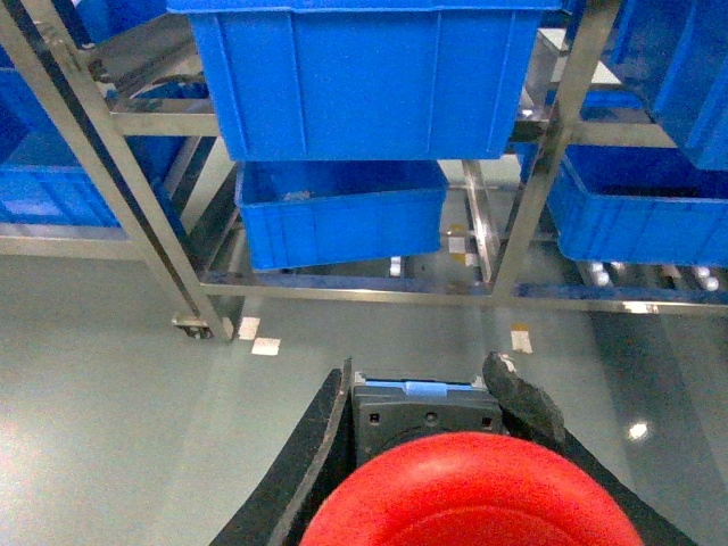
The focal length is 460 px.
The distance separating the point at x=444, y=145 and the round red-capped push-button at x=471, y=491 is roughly 19.4 inches.
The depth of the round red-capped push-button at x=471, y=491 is 2.4 inches.
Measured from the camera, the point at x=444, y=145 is 20.2 inches away.
